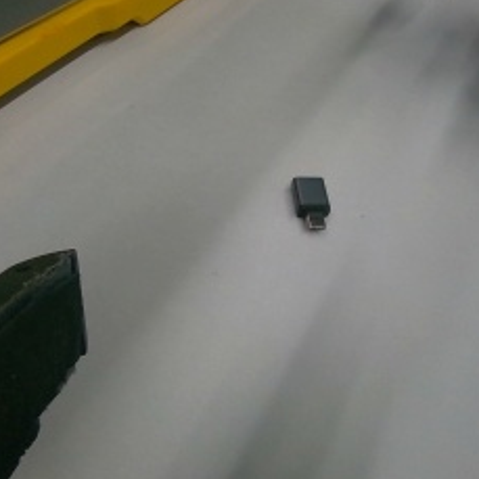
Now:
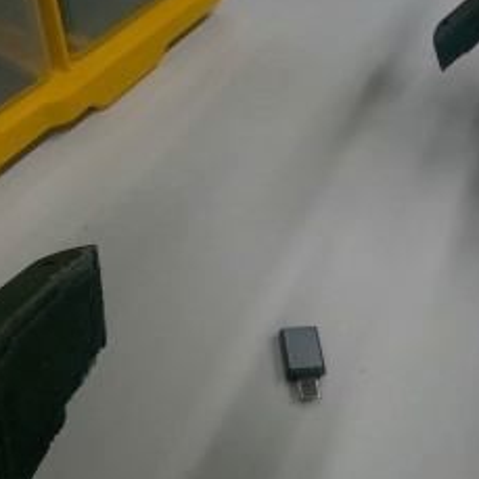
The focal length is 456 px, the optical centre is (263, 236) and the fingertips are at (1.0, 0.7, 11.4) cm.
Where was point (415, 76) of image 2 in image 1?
[420, 10]
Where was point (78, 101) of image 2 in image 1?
[124, 11]
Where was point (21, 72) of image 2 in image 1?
out of view
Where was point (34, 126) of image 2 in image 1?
[89, 28]
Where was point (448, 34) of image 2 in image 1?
out of view
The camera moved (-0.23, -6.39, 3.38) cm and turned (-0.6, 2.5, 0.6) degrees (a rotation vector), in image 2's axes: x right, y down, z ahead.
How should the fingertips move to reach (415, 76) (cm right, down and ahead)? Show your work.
Same point in image 1: (420, 10)
Lens distortion: small
Corrected for the turn = (420, 10) rotated by (0.6, -2.5, -0.6) degrees = (396, 6)
Shift in y = 6 - 76 = -70 px
Pixels from centre = 6 - 236 = -230 px
Depth = (focal length * move down - pixels from centre * move ahead) / shift = (456 * (-6.39) - (-230) * 3.38) / (-70) = (-2913.84 - (-777.4)) / (-70) = -2136.44 / (-70) = 30.5 cm
Right of the camera = (x - centre x) * depth / focal length = (415 - 263) * 30.5 / 456 = 10.2 cm
Down from the camera = (y - centre y) * depth / focal length = (76 - 236) * 30.5 / 456 = -10.7 cm
From the fingertips = (right, down, depth) - fingertips = (10.2, -10.7, 30.5) - (1.0, 0.7, 11.4) = (9.2, -11.4, 19.1) cm
Between the fingers? no
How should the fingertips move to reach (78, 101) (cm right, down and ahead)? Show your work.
Same point in image 1: (124, 11)
Lens distortion: small
Corrected for the turn = (124, 11) rotated by (0.6, -2.5, -0.6) degrees = (99, 3)
Shift in y = 3 - 101 = -98 px
Pixels from centre = 3 - 236 = -233 px
Depth = (focal length * move down - pixels from centre * move ahead) / shift = (456 * (-6.39) - (-233) * 3.38) / (-98) = (-2913.84 - (-787.54)) / (-98) = -2126.3 / (-98) = 21.7 cm
Right of the camera: about -8.9 cm
Down from the camera: about -6.5 cm
From the fingertips = (right, down, depth) - fingertips = (-8.9, -6.5, 21.7) - (1.0, 0.7, 11.4) = (-9.9, -7.2, 10.3) cm
Between the fingers? no
